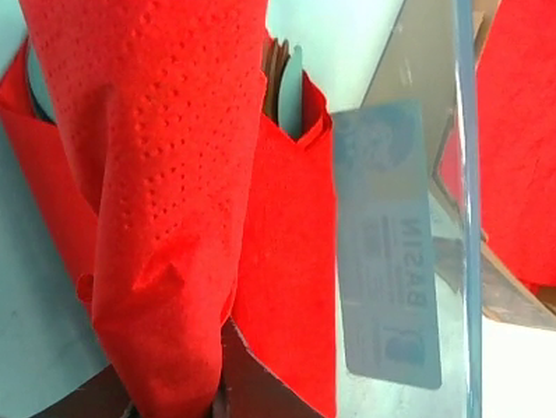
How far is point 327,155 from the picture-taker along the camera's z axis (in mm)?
257

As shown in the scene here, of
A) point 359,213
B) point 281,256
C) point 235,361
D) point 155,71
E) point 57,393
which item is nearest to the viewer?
point 155,71

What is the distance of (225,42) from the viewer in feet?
0.221

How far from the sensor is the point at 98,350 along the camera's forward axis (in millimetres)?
209

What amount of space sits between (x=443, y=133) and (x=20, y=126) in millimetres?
171

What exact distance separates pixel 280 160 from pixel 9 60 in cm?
11.4

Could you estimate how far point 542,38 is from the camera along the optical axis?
0.387 metres

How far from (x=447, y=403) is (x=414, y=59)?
16.7cm

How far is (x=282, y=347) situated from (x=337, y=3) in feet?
0.575

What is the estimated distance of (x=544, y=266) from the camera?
390mm

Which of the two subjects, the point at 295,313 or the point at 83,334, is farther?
the point at 295,313

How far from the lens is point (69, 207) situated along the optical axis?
18.1 centimetres

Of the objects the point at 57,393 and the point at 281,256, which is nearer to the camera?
the point at 57,393

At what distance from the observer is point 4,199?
0.185 meters

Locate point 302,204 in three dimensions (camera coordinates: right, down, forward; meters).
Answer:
(0.010, -0.001, 0.248)

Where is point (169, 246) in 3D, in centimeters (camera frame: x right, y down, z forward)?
(-1.5, 0.5, 7.4)

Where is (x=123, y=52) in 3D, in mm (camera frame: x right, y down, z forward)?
(-18, -18, 65)

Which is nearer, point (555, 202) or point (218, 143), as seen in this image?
point (218, 143)

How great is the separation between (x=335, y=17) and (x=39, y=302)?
0.201 metres

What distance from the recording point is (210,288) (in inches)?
3.11

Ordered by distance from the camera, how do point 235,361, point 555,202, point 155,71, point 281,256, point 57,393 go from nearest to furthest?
point 155,71
point 235,361
point 57,393
point 281,256
point 555,202

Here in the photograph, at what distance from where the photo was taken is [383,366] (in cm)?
25.9

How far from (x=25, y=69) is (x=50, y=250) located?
0.064m
